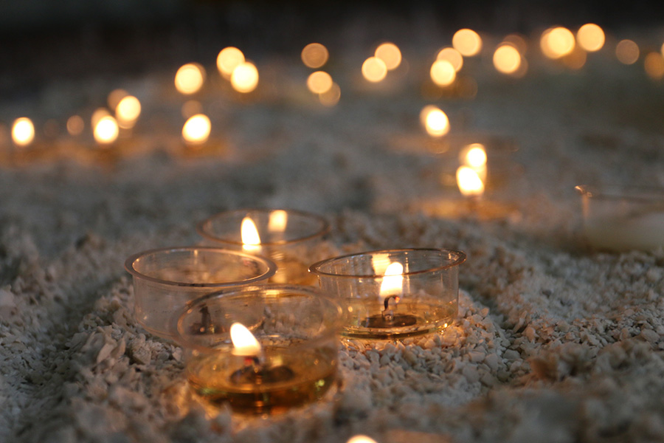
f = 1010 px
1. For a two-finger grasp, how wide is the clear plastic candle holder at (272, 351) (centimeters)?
It measures about 4.8cm.
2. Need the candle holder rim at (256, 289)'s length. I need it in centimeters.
Roughly 5.3cm at its longest.
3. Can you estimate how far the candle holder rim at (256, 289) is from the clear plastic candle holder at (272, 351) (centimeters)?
Estimated: 2.5cm.
